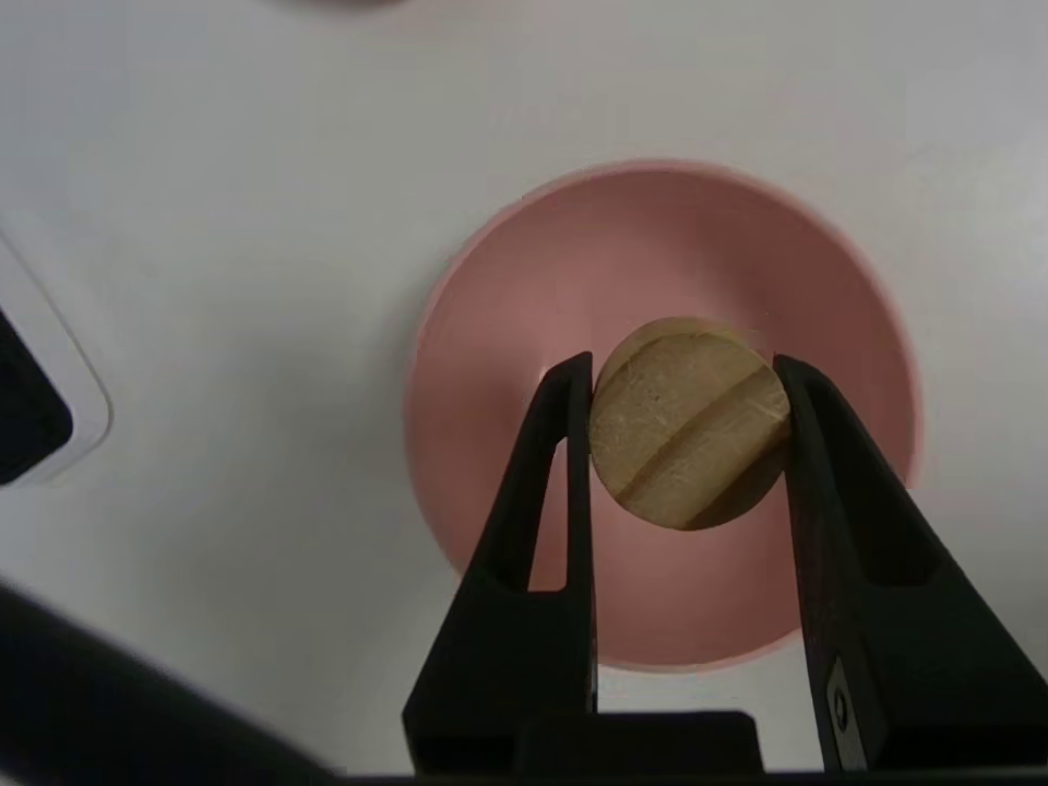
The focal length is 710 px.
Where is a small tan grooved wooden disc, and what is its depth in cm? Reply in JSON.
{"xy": [692, 411], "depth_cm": 10.2}
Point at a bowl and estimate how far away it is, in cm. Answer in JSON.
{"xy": [643, 241], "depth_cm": 23.8}
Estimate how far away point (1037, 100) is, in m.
0.242
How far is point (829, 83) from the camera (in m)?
0.250
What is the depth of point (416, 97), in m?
0.272
